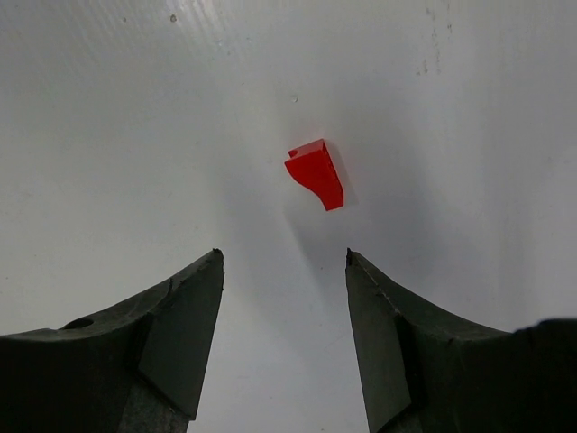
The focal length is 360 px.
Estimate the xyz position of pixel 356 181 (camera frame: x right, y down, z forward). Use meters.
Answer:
(0.032, -0.017, 0.184)

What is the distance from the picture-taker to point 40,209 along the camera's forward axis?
217 millimetres

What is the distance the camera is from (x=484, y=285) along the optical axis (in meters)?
0.207

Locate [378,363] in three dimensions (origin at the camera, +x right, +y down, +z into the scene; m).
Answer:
(0.021, 0.038, 0.089)

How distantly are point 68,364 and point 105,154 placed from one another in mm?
168

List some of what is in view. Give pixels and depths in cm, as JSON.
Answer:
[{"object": "table", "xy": [108, 109], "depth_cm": 17.9}]

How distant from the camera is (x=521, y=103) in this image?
15.5cm

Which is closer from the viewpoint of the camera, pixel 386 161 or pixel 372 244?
pixel 386 161

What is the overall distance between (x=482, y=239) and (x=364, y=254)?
0.064 meters

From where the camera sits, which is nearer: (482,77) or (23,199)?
(482,77)

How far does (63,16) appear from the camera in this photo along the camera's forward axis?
0.159 meters

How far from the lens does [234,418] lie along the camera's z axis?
0.312 metres

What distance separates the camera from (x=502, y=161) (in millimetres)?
169

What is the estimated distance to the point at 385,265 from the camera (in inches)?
8.19

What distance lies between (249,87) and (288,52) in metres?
0.024

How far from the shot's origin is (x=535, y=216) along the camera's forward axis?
182mm

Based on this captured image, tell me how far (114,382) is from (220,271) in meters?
0.085

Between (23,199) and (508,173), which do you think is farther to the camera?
(23,199)
